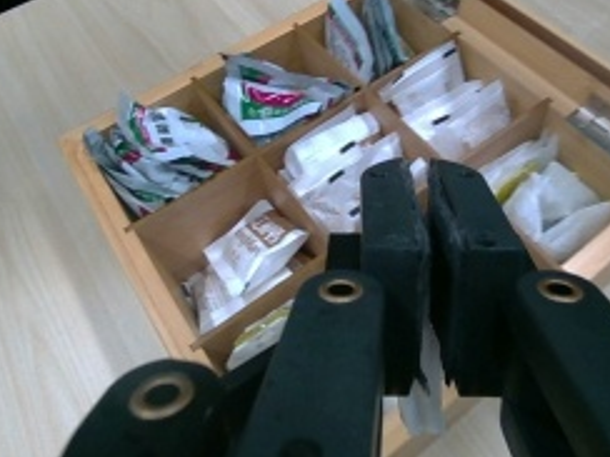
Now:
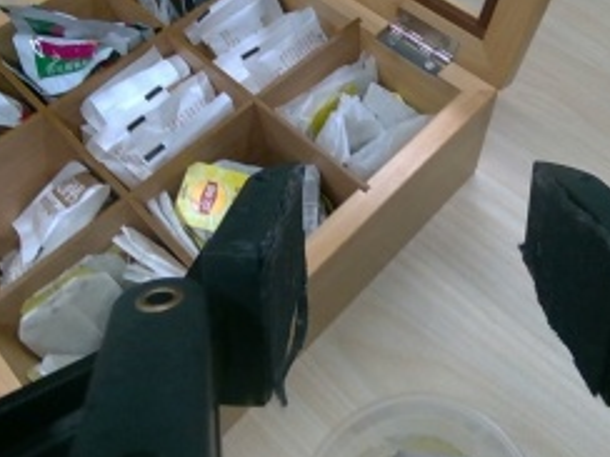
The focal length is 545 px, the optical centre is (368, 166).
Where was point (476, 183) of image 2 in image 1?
out of view
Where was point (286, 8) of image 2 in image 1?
[468, 77]
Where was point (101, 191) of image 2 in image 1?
[301, 236]
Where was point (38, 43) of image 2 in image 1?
[246, 88]
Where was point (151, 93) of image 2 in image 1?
[345, 147]
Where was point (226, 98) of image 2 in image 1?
[421, 163]
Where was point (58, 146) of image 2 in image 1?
[257, 186]
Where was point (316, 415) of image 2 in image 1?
out of view
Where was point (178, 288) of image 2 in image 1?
on the gripper
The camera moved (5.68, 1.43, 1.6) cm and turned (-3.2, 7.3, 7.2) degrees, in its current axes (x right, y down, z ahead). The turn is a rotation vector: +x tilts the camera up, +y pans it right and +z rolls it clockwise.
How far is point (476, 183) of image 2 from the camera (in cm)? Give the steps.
Match in image 1: out of view, so can't triangulate
Depth by eye ≈ 31.3 cm
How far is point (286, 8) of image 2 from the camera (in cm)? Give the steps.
Match in image 1: (468, 77)
Lens distortion: small
Corrected for the turn = (468, 77) rotated by (3.2, -7.3, -7.2) degrees = (385, 39)
Parallax in x = 385 − 286 = 99 px
Pixels from centre = 385 − 368 = 17 px
Depth = (focal length × move right − pixels from centre × move ahead) ÷ parallax = (545 × 5.68 − 17 × 1.6) ÷ 99 = (3095.6 − 27.2) ÷ 99 = 3068.4 ÷ 99 = 31.0 cm
